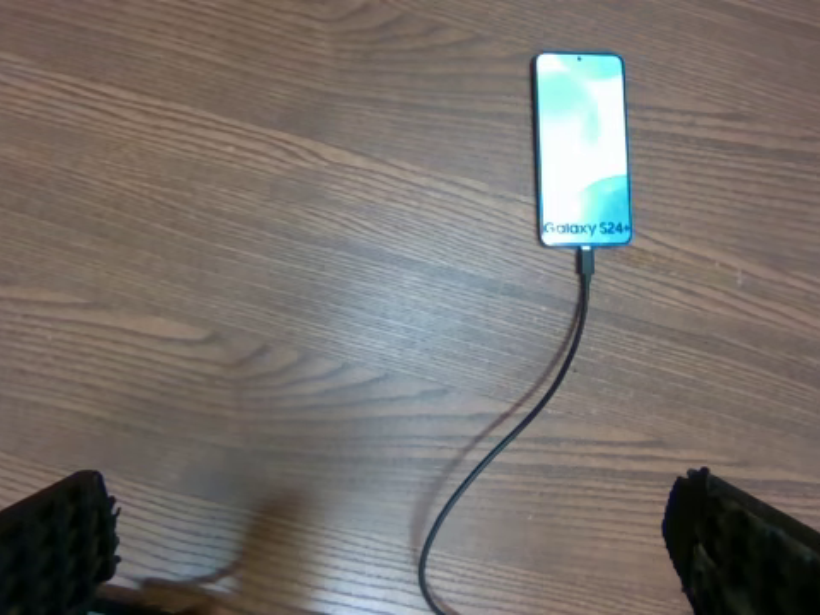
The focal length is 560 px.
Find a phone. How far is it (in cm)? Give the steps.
Location: (581, 144)
Endpoints: (577, 54), (586, 245)
Apparent size = sqrt((586 - 577)^2 + (245 - 54)^2) = 191 px
True size ≈ 15.4 cm
Distance = focal length * true size / apparent size = 560 * 15.4 / 191 = 45.2 cm
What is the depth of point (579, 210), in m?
0.436
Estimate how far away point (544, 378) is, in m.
0.434
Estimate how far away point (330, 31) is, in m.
0.435
